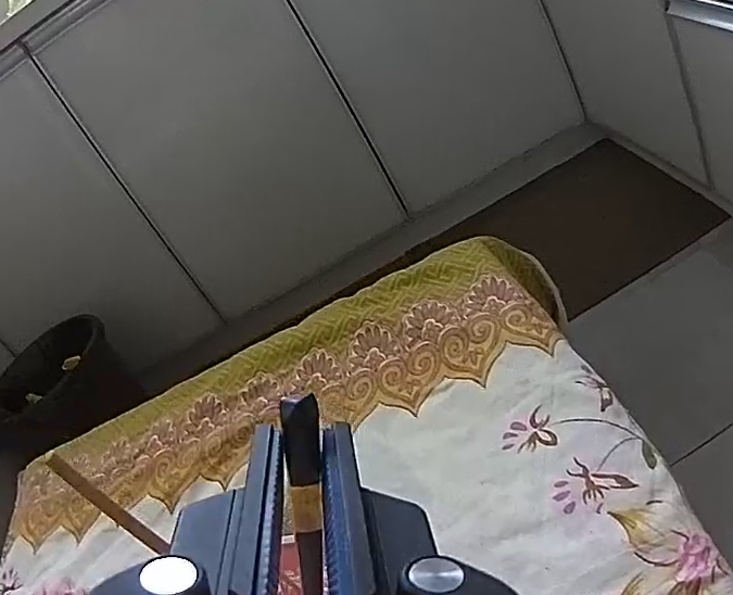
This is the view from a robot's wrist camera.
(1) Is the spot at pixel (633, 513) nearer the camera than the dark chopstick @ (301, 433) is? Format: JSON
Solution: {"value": false}
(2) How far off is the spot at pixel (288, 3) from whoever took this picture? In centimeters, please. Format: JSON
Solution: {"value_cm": 100.0}
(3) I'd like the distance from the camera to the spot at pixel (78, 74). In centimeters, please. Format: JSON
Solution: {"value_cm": 97.4}
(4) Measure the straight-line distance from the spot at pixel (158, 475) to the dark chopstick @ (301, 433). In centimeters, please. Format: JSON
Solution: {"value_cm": 55.1}
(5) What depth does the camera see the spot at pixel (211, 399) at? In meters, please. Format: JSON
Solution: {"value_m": 0.665}
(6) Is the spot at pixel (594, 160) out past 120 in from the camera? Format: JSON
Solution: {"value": false}
